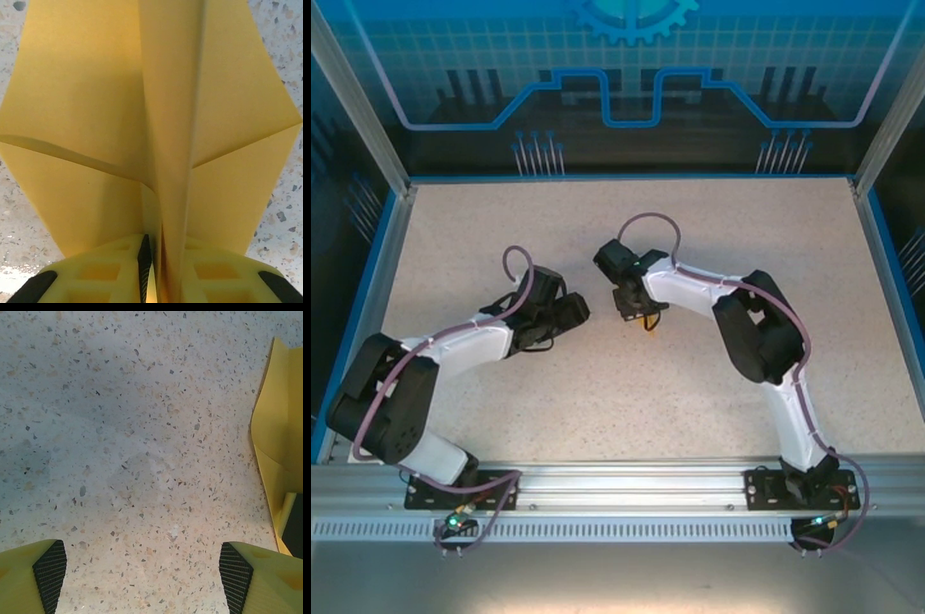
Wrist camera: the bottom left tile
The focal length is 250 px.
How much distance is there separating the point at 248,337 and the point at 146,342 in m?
0.091

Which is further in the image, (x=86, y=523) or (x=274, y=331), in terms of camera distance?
(x=274, y=331)

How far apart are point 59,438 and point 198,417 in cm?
9.1

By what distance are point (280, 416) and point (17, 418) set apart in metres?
0.196

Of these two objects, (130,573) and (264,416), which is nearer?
(130,573)

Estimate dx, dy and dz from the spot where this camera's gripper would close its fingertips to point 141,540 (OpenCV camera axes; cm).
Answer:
(-0.3, 1.2, 5.2)

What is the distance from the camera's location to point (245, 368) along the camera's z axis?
0.188 metres

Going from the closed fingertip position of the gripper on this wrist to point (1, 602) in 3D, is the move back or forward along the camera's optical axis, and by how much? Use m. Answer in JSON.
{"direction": "back", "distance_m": 0.038}

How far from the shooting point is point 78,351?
12.8cm

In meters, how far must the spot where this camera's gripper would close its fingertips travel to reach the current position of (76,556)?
0.051

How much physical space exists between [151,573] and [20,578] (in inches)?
3.85

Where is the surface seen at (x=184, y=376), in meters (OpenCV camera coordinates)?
(0.022, -0.056, 0.161)

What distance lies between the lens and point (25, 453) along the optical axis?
116 millimetres

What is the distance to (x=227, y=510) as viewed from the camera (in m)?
0.177

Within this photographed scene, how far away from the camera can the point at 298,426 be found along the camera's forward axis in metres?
0.211

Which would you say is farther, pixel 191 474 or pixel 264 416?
pixel 264 416

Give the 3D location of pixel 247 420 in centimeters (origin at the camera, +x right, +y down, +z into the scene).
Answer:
(7.3, -3.2, 18.9)

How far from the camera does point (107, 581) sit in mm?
134

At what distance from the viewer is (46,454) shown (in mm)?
120

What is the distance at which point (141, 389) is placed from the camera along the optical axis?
0.146 m

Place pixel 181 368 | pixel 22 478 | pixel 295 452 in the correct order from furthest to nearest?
pixel 295 452 → pixel 181 368 → pixel 22 478

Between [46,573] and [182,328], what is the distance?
0.520 ft

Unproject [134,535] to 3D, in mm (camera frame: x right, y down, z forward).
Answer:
(-10, 43, 142)

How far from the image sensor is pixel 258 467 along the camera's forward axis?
0.194m

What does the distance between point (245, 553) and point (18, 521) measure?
0.327 ft

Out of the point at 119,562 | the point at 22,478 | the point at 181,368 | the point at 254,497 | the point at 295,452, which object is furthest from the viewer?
the point at 295,452

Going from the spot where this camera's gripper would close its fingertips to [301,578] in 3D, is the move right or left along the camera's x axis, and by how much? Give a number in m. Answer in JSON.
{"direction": "right", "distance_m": 0.045}
